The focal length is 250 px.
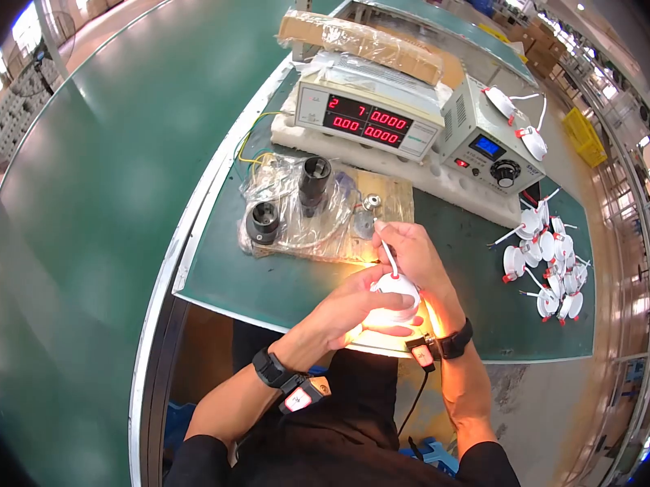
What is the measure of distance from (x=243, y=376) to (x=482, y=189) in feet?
1.751

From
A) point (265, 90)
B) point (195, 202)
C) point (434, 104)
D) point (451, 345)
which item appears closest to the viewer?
point (451, 345)

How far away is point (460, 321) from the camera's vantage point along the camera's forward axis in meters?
0.289

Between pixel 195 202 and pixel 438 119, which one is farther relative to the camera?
pixel 195 202

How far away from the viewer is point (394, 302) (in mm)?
279

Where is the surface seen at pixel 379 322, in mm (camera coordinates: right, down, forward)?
(69, 101, 303)

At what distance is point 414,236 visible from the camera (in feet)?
1.058

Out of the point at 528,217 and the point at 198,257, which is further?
the point at 528,217

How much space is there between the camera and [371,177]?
1.379 ft

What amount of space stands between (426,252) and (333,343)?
0.527ft

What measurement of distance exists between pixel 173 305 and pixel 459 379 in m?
0.478

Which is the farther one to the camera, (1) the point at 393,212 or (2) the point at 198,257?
(1) the point at 393,212

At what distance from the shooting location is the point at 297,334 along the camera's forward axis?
267 millimetres

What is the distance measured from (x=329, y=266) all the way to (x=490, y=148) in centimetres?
35.1

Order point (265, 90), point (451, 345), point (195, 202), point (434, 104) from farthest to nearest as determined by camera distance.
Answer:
1. point (265, 90)
2. point (195, 202)
3. point (434, 104)
4. point (451, 345)

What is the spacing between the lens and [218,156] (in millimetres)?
426

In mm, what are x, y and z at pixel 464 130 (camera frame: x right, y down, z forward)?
(240, -195, 348)

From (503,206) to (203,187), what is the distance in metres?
0.598

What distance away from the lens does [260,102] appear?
1.522ft

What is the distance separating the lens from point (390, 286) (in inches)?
12.41

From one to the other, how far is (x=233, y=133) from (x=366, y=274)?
37.2cm

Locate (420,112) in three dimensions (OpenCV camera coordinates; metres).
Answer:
(0.132, -0.182, 0.294)

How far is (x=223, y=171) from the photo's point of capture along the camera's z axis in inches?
15.90
